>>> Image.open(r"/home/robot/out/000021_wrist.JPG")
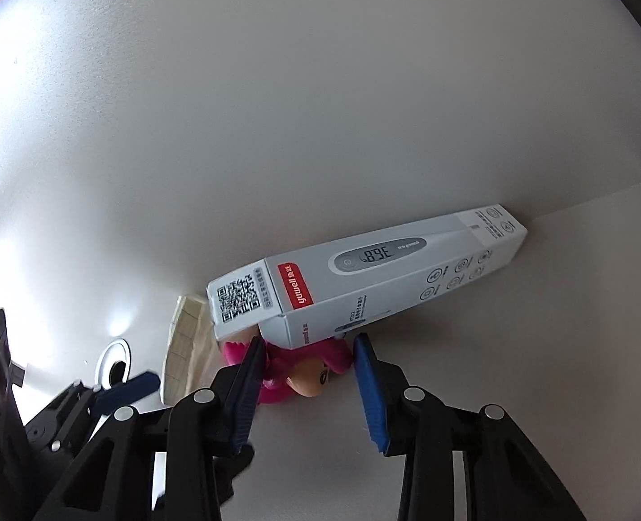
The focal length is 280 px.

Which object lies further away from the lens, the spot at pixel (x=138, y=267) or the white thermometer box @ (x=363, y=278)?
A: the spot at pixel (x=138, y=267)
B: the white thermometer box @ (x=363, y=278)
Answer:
A
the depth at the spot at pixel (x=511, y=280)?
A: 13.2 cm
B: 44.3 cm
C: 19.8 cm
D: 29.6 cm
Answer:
A
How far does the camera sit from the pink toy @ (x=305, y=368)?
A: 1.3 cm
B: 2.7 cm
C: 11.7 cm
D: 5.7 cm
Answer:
C
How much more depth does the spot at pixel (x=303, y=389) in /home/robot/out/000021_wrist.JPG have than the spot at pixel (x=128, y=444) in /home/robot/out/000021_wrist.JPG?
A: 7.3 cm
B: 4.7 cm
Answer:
A
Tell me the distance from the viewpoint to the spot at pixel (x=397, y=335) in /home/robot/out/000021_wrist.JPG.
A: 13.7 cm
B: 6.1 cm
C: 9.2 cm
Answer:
A
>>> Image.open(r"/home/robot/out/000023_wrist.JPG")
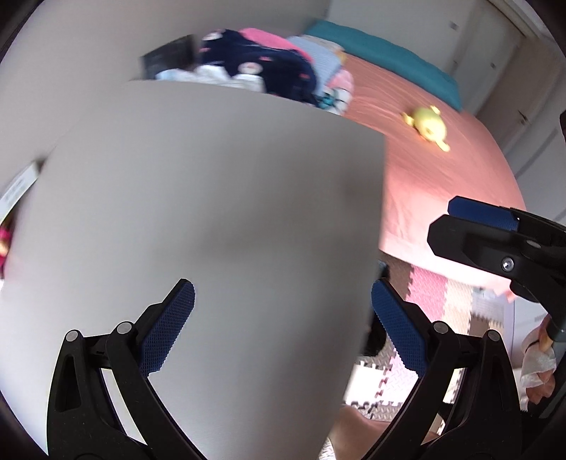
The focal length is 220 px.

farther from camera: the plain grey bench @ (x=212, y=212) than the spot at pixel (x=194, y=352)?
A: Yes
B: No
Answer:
A
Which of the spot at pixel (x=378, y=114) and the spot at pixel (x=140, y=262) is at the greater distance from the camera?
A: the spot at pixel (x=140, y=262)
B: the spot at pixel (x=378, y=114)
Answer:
B
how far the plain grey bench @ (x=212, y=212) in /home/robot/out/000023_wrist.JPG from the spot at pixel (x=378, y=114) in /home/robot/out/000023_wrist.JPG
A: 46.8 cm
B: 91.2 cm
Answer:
B
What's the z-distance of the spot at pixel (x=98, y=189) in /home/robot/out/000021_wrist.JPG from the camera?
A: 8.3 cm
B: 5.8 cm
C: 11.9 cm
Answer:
C
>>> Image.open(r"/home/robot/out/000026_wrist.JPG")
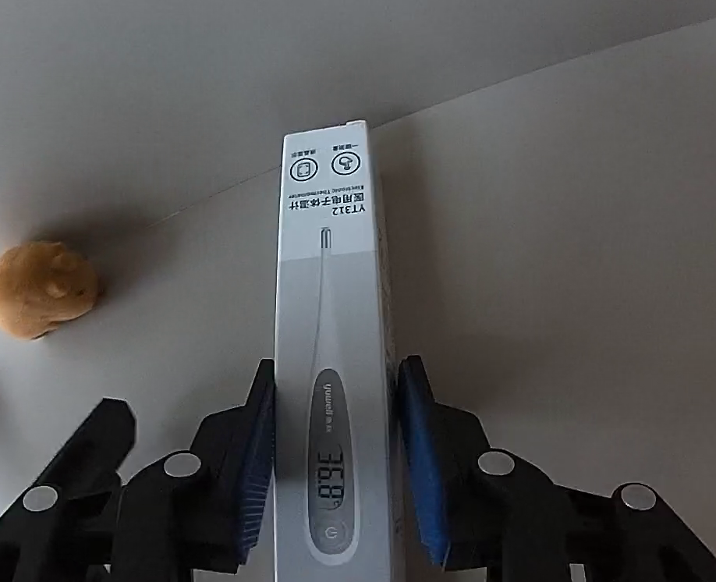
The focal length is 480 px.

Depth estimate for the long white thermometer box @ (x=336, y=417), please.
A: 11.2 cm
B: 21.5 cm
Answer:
A
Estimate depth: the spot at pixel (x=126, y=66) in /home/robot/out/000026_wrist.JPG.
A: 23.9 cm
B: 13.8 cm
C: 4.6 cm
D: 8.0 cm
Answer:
B
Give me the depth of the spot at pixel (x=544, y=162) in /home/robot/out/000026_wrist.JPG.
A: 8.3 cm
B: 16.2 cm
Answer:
B
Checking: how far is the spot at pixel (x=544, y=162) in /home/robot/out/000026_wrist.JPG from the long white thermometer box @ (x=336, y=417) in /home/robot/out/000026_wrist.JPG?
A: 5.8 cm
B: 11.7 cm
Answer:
B
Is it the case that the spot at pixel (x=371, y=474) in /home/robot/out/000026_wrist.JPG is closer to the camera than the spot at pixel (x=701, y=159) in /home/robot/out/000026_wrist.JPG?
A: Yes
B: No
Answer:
A
